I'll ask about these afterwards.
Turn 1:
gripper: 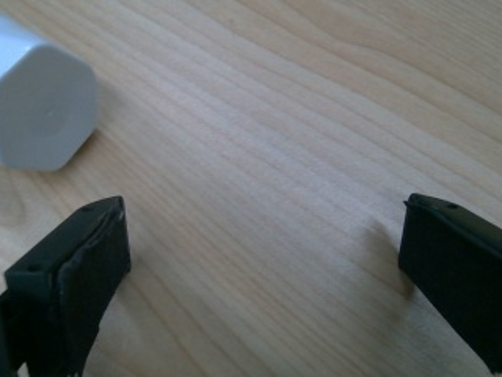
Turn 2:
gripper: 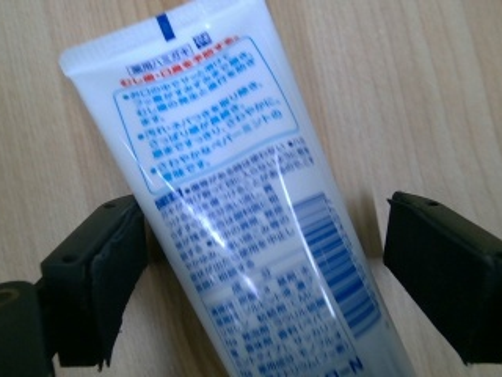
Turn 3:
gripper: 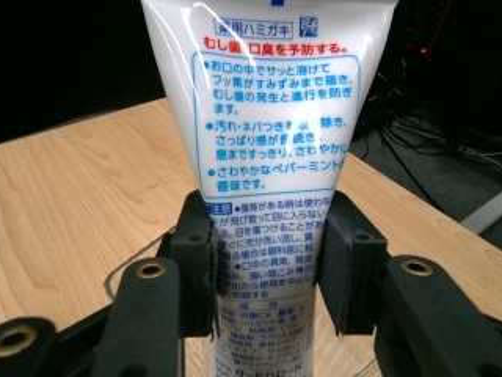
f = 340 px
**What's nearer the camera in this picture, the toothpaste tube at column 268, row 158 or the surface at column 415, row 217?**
The toothpaste tube at column 268, row 158.

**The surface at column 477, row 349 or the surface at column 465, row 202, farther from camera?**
The surface at column 465, row 202.

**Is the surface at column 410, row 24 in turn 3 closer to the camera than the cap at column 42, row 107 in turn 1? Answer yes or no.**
No.

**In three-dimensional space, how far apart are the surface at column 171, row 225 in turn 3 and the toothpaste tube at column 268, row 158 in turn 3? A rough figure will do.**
251 mm.

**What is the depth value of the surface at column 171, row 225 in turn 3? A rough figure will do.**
312 mm.

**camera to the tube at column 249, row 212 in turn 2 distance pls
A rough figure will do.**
86 mm.

